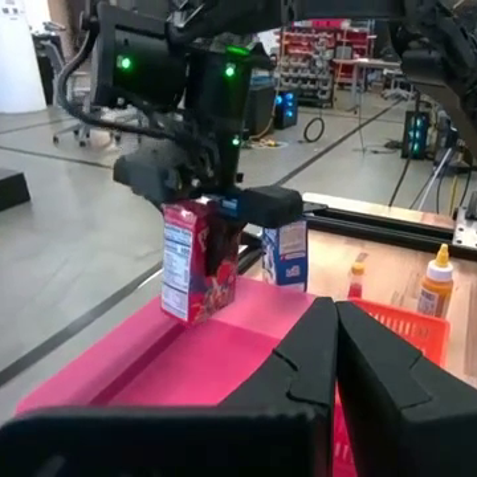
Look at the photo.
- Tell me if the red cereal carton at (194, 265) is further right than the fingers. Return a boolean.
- False
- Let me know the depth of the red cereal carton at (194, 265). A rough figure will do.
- 414 millimeters
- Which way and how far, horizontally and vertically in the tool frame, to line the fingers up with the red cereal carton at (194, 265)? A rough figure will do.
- 109 millimeters left / 106 millimeters down
